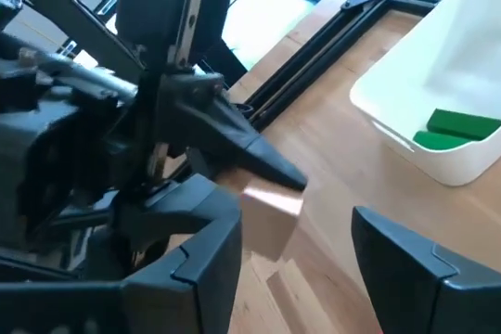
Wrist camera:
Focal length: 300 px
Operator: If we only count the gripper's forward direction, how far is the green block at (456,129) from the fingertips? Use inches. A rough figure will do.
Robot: 8 inches.
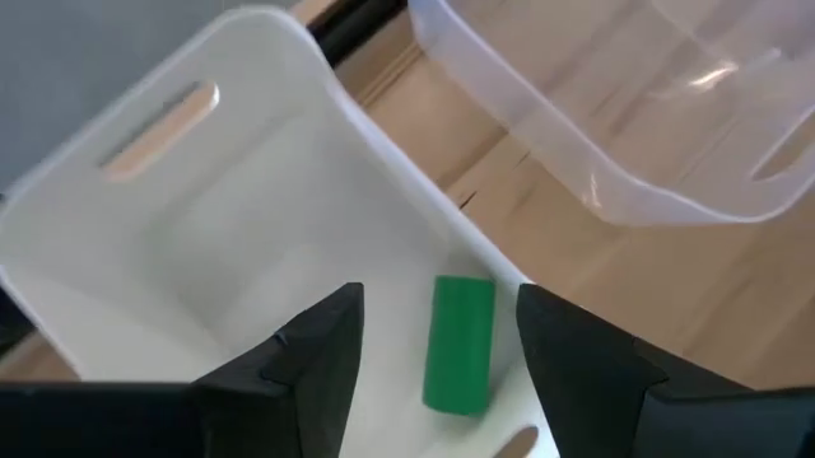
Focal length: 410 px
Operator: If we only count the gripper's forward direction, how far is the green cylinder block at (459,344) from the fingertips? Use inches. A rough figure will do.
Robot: 3 inches.
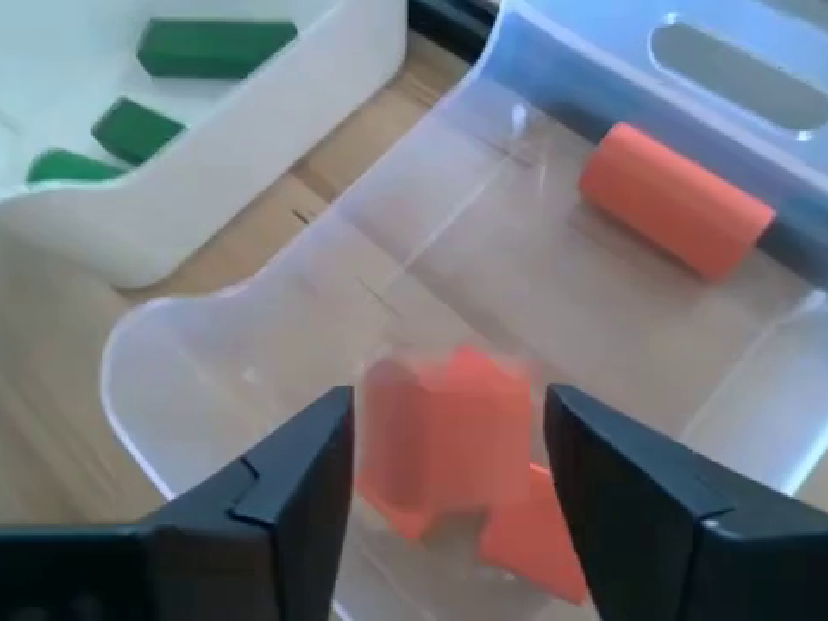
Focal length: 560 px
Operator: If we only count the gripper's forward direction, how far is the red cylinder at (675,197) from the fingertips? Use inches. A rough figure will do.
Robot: 4 inches.
